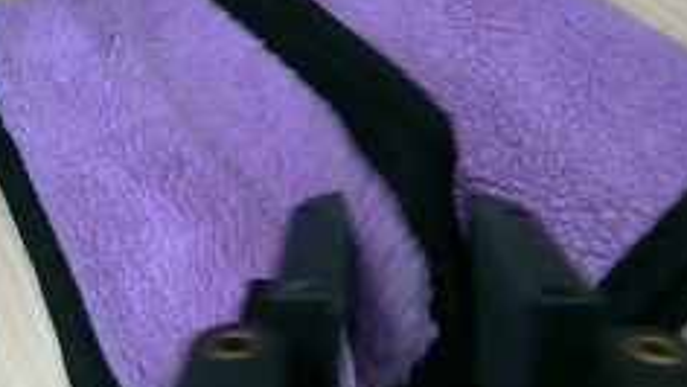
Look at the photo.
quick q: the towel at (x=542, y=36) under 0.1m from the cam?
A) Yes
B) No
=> B)
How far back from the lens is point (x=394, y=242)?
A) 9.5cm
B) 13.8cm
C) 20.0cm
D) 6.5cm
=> A)
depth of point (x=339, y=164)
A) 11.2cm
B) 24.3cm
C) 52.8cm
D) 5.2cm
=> A)
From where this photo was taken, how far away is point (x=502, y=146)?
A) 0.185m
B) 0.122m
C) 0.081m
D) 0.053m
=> B)
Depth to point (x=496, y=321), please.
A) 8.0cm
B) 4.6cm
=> A)
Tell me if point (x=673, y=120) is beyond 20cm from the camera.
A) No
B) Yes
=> A)
